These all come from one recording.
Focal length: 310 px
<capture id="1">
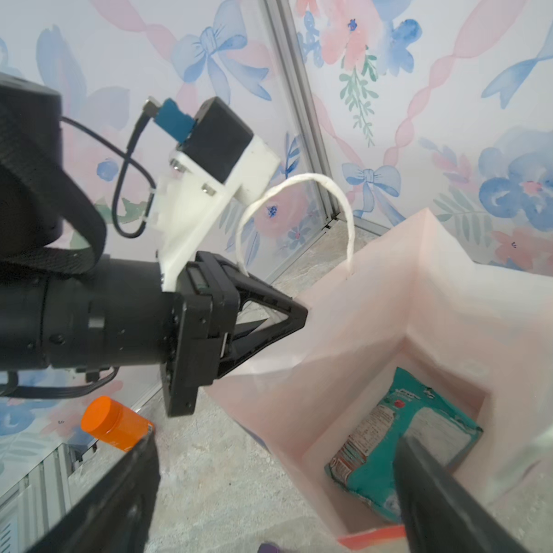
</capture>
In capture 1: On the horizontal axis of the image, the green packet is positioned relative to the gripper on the right.
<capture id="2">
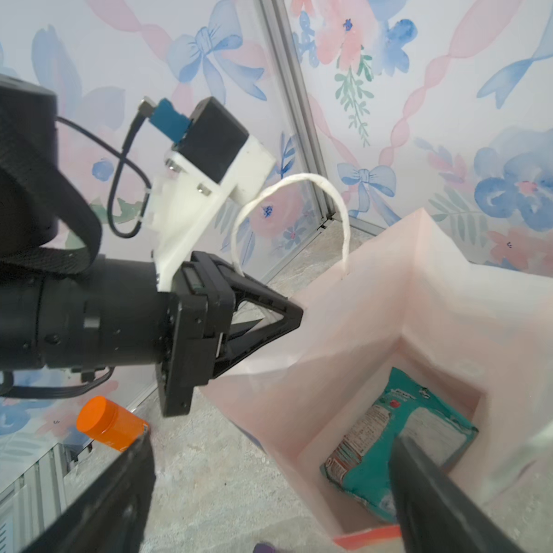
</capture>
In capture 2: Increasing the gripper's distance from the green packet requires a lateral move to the left.
